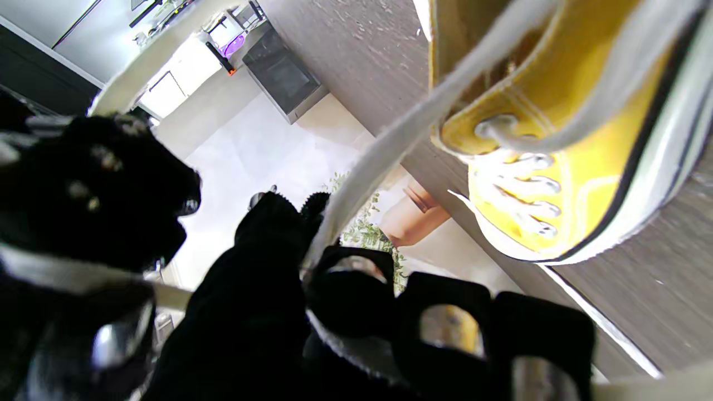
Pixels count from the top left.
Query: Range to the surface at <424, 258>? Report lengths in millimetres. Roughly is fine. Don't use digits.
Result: Four hundred eighty-four millimetres.
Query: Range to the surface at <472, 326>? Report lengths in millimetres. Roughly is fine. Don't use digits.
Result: Eighty-three millimetres.
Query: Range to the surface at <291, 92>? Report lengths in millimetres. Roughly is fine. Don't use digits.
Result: Six hundred ninety-eight millimetres.
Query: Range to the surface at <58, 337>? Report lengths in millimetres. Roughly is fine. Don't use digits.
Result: Eighty millimetres.
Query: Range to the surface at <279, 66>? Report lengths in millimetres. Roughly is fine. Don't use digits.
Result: Seven hundred thirty-three millimetres.
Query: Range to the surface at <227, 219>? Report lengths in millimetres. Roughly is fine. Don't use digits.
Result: Six hundred sixty-two millimetres.
